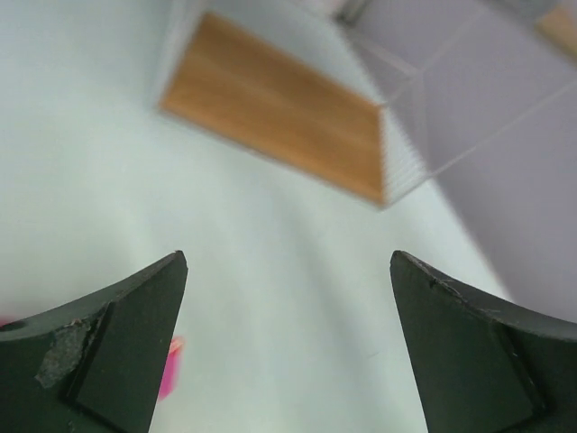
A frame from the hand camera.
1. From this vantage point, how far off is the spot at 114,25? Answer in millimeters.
384 mm
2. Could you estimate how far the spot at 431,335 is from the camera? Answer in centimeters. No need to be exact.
11 cm
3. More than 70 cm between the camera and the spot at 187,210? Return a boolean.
False
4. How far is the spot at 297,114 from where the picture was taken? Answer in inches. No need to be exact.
18 in
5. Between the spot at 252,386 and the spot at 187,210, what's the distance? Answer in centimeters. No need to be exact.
16 cm
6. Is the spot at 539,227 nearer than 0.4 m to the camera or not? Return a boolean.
False
